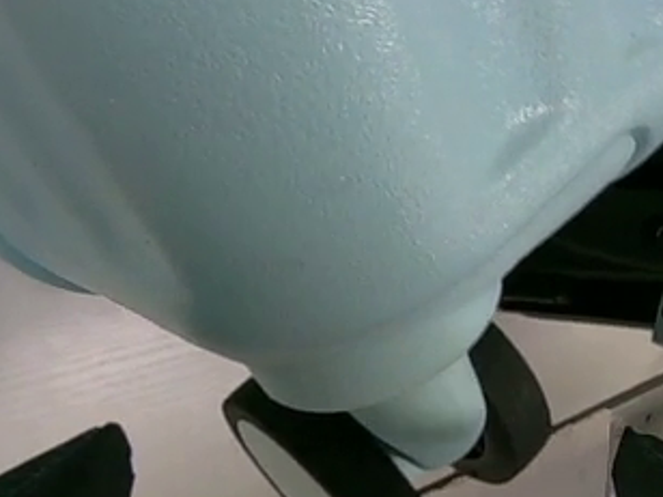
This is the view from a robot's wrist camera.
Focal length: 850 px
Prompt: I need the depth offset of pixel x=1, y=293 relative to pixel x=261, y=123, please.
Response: 20.8 centimetres.

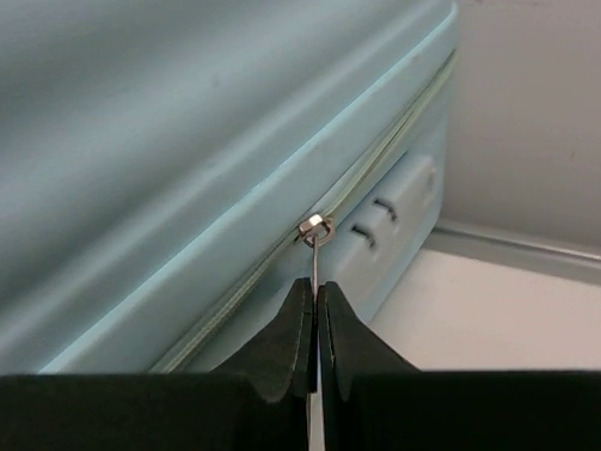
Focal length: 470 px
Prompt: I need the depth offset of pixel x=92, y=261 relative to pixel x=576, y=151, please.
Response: -19.4 centimetres.

